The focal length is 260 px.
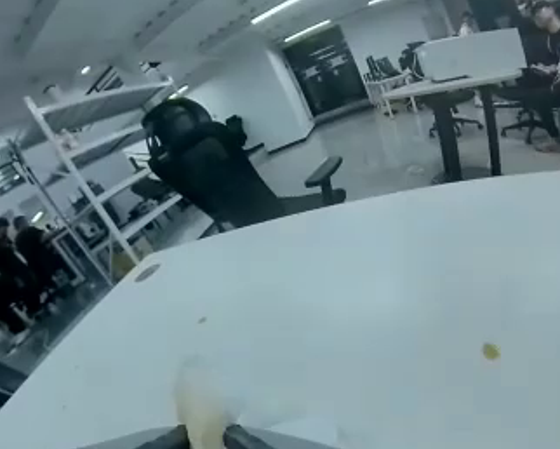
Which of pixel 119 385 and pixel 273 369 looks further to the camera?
pixel 119 385

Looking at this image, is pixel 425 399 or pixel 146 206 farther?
pixel 146 206

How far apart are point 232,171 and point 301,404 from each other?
821mm

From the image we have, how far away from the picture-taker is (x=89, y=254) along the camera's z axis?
2.065 meters

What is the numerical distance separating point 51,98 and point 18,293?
2.287 metres

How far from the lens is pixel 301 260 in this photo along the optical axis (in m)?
0.293

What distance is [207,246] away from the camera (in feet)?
1.472

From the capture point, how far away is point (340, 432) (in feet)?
0.379

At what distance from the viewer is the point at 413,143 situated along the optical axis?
3321 millimetres

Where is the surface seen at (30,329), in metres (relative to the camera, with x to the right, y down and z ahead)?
(-2.962, 1.102, 2.067)

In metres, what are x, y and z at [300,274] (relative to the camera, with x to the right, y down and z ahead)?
(0.021, 0.049, 0.270)

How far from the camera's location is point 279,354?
182mm

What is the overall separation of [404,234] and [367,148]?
3.869 m

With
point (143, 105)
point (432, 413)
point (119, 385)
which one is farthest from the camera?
point (143, 105)

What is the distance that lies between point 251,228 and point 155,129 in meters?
0.654

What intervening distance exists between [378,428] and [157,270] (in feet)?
1.426

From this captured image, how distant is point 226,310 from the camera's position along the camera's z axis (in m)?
0.255

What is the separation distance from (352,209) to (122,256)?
2209 mm

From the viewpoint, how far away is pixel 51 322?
6.680 ft

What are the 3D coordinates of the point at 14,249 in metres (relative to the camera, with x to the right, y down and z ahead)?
(-3.161, 0.085, 2.211)

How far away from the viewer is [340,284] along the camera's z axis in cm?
23.3

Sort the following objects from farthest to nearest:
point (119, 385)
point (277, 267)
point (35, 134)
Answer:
1. point (35, 134)
2. point (277, 267)
3. point (119, 385)

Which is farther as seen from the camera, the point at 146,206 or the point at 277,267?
the point at 146,206
